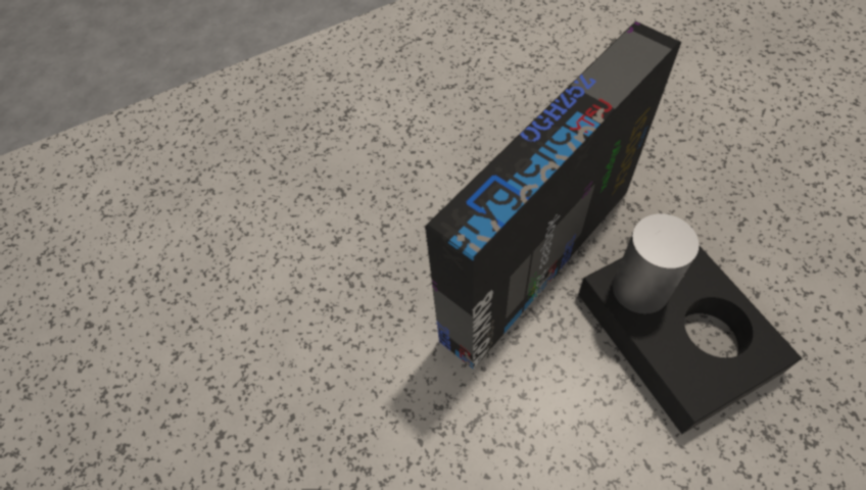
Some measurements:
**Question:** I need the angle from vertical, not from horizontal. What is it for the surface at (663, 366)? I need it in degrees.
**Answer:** 90

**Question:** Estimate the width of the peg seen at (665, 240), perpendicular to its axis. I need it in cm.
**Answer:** 2.7

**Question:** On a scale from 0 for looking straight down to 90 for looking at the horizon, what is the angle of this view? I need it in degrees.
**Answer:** 32

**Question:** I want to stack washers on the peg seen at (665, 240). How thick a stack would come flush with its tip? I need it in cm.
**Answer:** 4.5

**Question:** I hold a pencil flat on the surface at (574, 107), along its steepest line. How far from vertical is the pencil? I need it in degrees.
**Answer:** 90

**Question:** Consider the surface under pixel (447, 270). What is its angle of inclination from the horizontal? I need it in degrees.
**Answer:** 90

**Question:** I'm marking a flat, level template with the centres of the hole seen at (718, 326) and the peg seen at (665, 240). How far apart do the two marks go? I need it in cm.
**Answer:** 3.8

